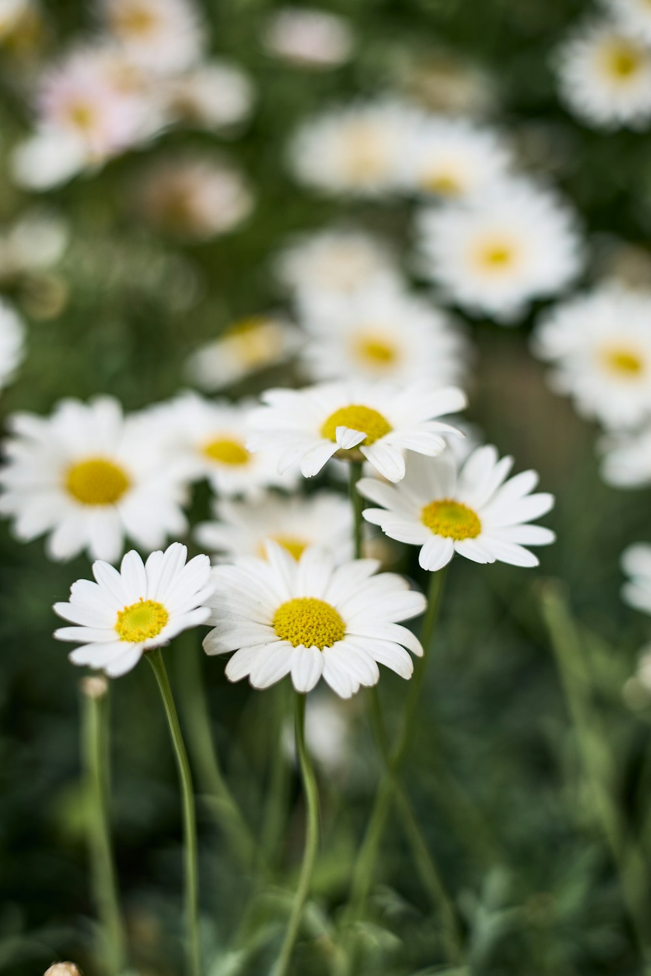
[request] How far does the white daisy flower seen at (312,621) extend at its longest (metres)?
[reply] Roughly 0.040 m at its longest.
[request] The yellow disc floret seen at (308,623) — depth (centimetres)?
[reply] The camera is 27.2 cm from the yellow disc floret seen at (308,623).
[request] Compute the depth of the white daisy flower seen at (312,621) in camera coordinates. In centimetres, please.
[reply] 27.2 cm, roughly.
